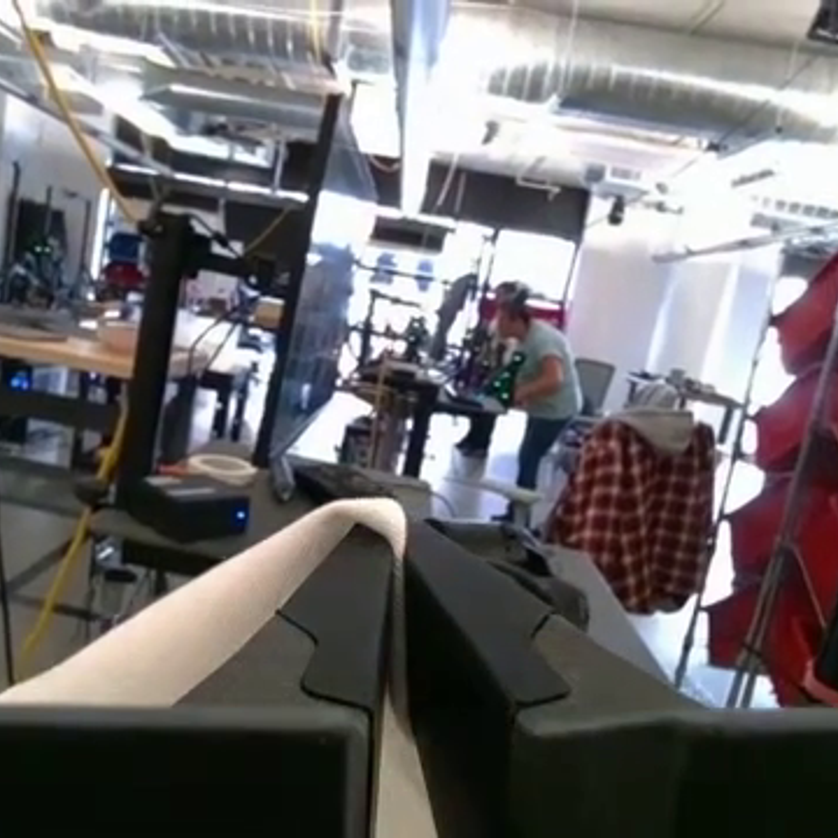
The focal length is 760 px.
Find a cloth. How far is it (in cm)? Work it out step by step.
Position in the image: (631, 513)
Endpoints: (576, 472), (710, 537)
Size in pixels = sqrt((710 - 576)^2 + (537 - 472)^2) = 149 px
True size: about 52.0 cm
Depth = focal length * true size / size in pixels = 760 * 52.0 / 149 = 265.2 cm
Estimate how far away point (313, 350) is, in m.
1.262
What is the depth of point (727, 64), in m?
3.688
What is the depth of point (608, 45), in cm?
375.8
